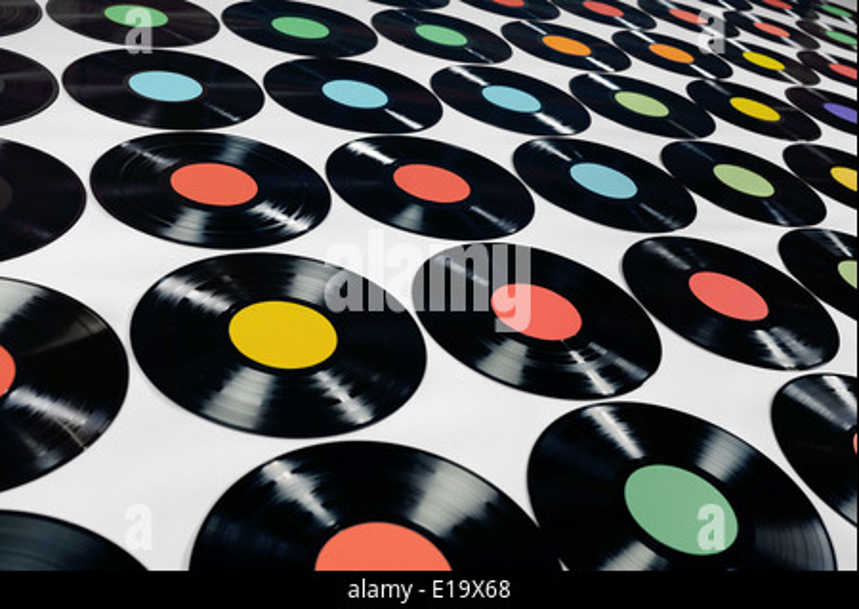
Longest side of the vinyl record at <367, 518> — how long, in millimetres? Digits only.
270
